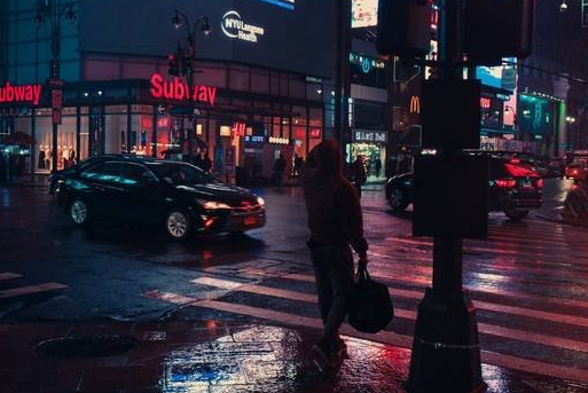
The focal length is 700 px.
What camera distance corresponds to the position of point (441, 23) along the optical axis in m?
5.45

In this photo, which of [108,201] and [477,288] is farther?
[108,201]

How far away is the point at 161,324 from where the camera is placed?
7642mm

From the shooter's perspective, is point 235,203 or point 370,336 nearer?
point 370,336

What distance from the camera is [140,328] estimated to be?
24.5 ft

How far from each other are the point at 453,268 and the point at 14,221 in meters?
14.7

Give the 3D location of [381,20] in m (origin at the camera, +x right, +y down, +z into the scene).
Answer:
(0.66, -1.33, 5.24)

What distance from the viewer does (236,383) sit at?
5657 millimetres

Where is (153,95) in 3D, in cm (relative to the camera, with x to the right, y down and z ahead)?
(-792, -567, 3947)

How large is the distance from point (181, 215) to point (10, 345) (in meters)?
7.60

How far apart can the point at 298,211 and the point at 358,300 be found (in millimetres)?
16384

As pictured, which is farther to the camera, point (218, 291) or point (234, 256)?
point (234, 256)

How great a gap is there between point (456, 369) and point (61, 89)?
36192mm

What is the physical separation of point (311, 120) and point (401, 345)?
47.2 m

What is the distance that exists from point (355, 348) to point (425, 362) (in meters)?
1.40

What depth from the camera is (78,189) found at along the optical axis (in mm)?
15923

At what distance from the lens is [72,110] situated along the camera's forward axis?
44.8 metres

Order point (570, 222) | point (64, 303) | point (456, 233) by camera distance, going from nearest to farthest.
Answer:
point (456, 233) < point (64, 303) < point (570, 222)

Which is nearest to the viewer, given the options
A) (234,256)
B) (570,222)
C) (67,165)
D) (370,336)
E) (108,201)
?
(370,336)

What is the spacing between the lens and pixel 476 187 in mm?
5096

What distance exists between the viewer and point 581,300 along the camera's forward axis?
9235 millimetres

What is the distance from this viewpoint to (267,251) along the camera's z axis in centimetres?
1330

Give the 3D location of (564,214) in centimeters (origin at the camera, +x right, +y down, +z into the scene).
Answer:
(845, 57, 2192)
